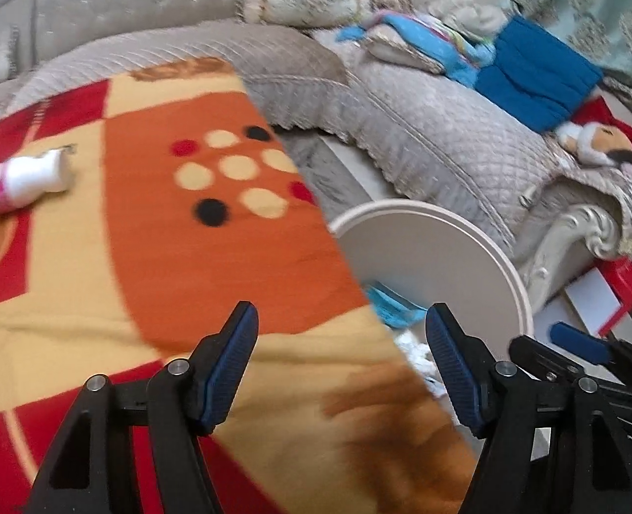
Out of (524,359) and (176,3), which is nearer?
(524,359)

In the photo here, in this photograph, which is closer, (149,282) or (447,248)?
(149,282)

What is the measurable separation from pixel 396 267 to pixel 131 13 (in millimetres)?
1538

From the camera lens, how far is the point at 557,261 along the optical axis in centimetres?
52.5

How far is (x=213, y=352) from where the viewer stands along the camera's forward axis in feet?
0.292

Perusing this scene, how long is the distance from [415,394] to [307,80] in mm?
1083

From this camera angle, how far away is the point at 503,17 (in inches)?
30.60

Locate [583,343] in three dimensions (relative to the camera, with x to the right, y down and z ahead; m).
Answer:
(0.194, 0.069, 0.153)

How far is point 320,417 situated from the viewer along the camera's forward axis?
0.146 meters

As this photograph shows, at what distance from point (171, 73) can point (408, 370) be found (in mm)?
507

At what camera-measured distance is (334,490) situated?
122 mm

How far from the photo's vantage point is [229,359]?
0.299ft

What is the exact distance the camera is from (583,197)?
1.389 feet

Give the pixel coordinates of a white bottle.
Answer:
(25, 181)

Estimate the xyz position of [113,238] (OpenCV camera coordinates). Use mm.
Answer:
(-154, -10, 194)

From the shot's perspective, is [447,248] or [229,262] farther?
[447,248]

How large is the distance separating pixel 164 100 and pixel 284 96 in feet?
2.549

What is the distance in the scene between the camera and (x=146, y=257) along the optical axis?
0.190 m
